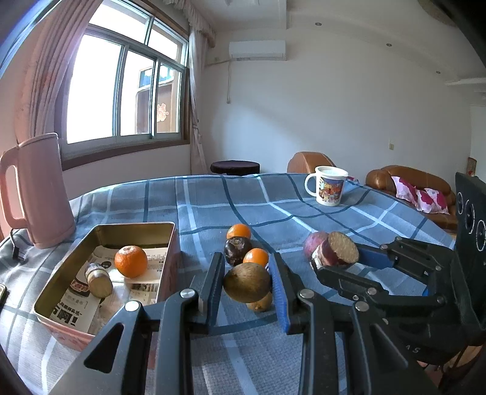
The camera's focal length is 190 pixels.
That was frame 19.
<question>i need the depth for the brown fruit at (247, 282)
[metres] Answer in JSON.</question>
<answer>{"result_m": 0.10}</answer>
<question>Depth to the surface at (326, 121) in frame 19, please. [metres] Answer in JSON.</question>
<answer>{"result_m": 2.21}</answer>
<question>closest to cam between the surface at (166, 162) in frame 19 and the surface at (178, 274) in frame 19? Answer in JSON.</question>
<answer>{"result": "surface at (178, 274) in frame 19"}</answer>
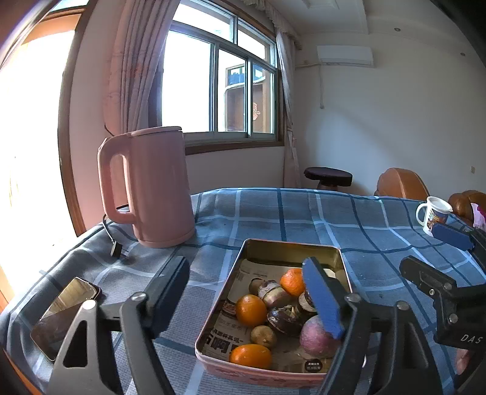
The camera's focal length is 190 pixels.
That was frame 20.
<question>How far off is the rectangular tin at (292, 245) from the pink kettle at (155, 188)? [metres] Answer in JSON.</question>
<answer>{"result_m": 0.25}</answer>
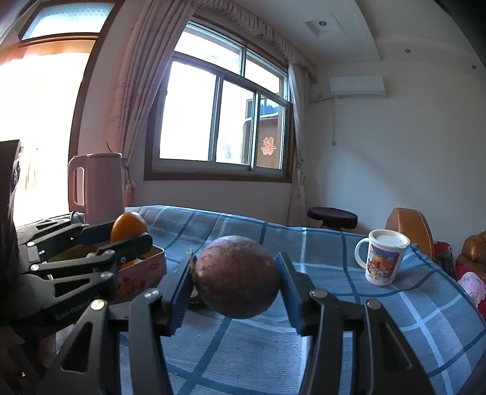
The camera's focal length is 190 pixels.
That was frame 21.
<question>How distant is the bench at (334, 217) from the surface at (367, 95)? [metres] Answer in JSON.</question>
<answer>{"result_m": 1.71}</answer>
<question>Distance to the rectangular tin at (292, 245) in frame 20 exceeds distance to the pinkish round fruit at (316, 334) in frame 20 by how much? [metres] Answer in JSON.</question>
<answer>{"result_m": 0.14}</answer>
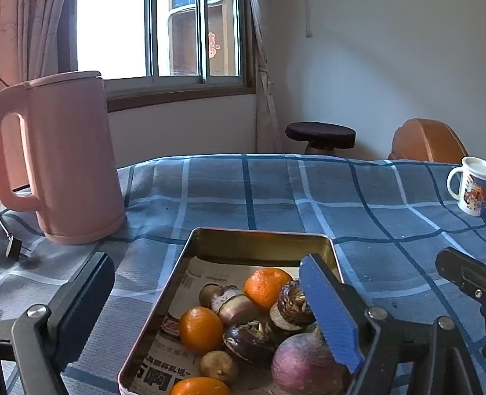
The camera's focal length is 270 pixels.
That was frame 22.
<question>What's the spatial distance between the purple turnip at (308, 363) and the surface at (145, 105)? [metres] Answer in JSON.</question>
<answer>{"result_m": 1.40}</answer>
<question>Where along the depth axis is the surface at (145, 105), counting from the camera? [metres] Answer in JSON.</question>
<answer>{"result_m": 1.29}</answer>
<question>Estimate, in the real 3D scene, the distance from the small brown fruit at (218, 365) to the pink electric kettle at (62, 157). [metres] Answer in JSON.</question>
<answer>{"result_m": 0.29}</answer>
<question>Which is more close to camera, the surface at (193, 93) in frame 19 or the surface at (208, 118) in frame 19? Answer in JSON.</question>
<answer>{"result": "surface at (193, 93) in frame 19"}</answer>
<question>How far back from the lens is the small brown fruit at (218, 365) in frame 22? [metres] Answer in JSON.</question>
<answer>{"result_m": 0.16}</answer>
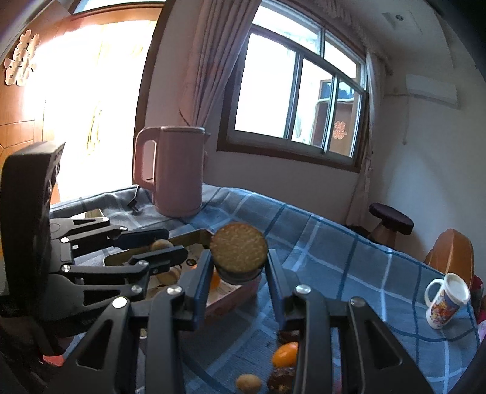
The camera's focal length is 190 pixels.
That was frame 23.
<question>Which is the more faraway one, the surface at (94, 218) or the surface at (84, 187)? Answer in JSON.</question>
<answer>{"result": "surface at (84, 187)"}</answer>
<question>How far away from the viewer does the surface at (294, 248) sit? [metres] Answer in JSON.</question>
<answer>{"result_m": 0.39}</answer>
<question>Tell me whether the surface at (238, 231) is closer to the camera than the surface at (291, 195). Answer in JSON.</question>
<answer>{"result": true}</answer>
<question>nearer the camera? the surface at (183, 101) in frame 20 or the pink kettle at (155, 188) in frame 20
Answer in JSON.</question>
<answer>{"result": "pink kettle at (155, 188) in frame 20"}</answer>
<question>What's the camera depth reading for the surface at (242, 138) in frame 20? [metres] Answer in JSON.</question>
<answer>{"result_m": 1.77}</answer>
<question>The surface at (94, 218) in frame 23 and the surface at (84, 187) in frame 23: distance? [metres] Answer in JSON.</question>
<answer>{"result_m": 1.47}</answer>
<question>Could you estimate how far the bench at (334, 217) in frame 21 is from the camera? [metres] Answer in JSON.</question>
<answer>{"result_m": 1.89}</answer>
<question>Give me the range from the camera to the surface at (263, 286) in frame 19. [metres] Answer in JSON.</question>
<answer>{"result_m": 0.10}</answer>
